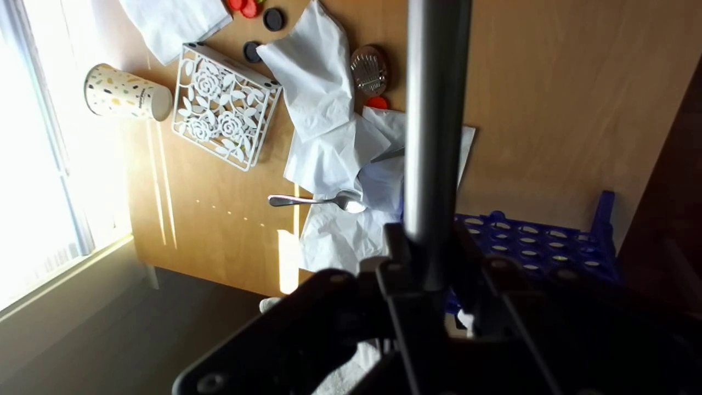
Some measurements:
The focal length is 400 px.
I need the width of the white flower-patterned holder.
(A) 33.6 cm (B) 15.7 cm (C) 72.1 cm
B
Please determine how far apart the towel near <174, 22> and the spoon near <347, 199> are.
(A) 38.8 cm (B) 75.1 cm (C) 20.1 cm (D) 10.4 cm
A
